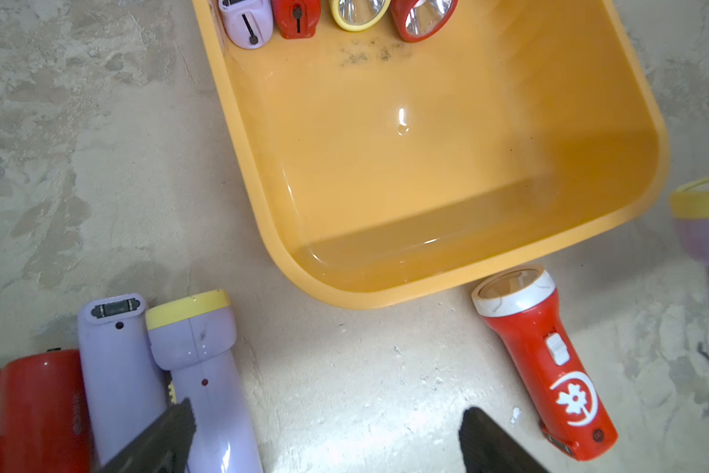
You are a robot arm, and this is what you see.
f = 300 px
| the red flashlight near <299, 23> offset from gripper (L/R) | 2 centimetres left |
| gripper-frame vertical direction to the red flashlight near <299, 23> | up |
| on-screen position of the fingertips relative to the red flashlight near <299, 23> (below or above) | below |
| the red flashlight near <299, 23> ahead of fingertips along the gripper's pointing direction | 20 centimetres |
